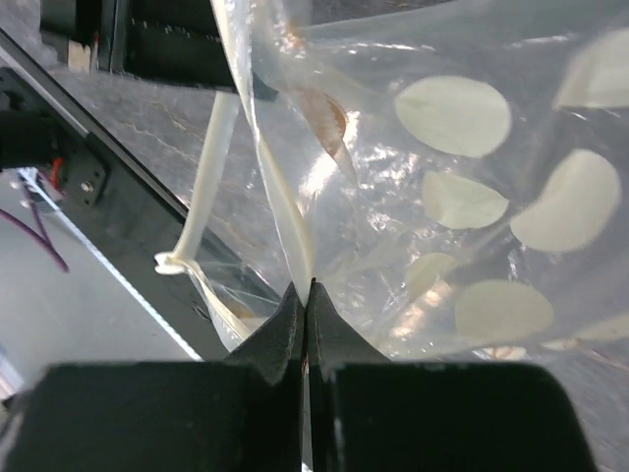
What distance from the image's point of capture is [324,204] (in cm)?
29.7

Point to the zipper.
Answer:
[287, 221]

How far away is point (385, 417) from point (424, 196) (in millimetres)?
269

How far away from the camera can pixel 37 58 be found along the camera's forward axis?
43.2 cm

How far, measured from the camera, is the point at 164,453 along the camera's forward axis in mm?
29

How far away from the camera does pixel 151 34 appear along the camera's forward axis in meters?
0.165

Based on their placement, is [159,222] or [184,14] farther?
[159,222]

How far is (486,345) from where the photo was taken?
283mm

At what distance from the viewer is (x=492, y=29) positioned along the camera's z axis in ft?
0.798

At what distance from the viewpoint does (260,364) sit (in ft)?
0.243

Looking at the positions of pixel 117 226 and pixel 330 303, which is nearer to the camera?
pixel 330 303

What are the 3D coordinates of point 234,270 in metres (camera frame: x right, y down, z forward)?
(-0.078, 0.034, 0.384)

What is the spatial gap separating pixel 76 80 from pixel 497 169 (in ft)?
1.417

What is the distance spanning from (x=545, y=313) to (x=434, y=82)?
0.583 feet

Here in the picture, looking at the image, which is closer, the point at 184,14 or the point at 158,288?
the point at 184,14

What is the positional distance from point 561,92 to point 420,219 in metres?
0.119

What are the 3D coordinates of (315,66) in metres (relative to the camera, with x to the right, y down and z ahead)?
(0.003, -0.129, 0.290)

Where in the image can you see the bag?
(462, 197)

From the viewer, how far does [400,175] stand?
0.943 feet
